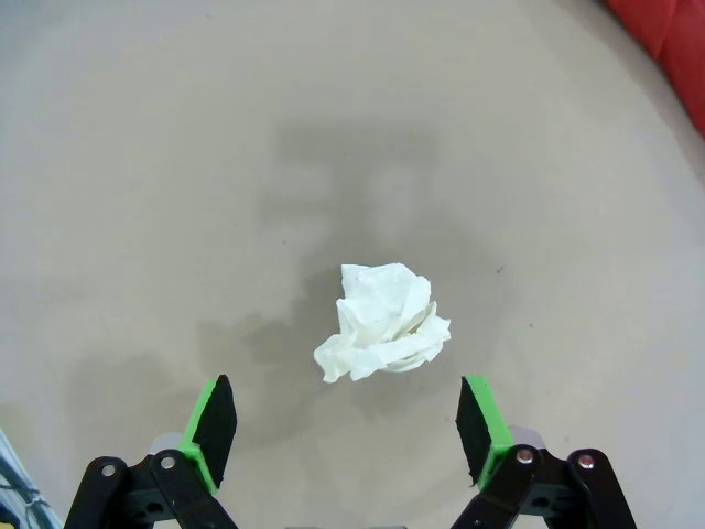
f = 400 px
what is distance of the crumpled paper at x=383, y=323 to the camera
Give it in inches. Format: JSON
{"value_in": 6.4}
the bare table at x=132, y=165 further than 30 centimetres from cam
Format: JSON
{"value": false}
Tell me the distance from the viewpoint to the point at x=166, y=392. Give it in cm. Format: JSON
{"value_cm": 20.3}
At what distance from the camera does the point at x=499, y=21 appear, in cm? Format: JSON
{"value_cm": 17.8}
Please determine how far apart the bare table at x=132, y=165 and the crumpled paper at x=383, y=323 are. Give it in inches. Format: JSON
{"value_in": 6.0}
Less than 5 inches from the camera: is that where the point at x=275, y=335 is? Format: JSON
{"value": false}
